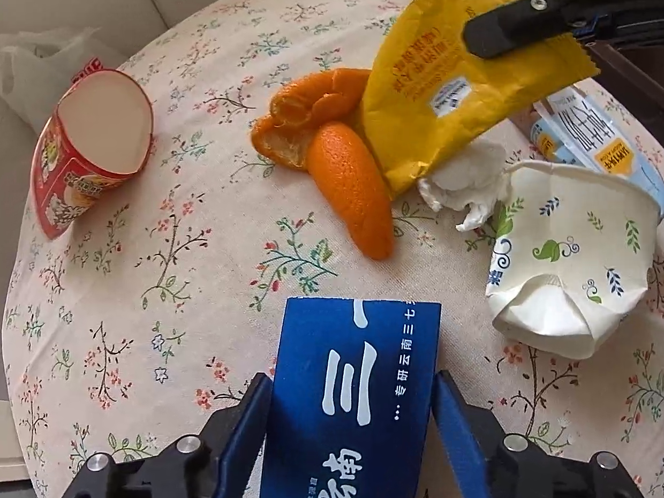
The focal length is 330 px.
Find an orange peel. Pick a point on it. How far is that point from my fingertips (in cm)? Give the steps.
Where the fingertips would meet: at (351, 384), depth ≈ 13.1 cm
Orange peel: at (348, 180), depth ≈ 15.1 cm
Ahead = object depth - fingertip depth = 15.1 - 13.1 = 2.0 cm
Right of the fingertips ≈ -0.1 cm
Down from the fingertips ≈ -9.1 cm
Total distance = √(ahead² + right² + down²) = √(2.0² + (-0.1)² + (-9.1)²) = 9.3 cm
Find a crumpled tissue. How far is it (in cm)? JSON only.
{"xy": [466, 185], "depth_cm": 14.3}
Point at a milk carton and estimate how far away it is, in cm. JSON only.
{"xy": [600, 142], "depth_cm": 14.2}
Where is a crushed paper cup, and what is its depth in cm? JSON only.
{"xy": [573, 260], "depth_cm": 12.3}
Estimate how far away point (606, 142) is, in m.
0.14
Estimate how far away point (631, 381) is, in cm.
13.1
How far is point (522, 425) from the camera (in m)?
0.14
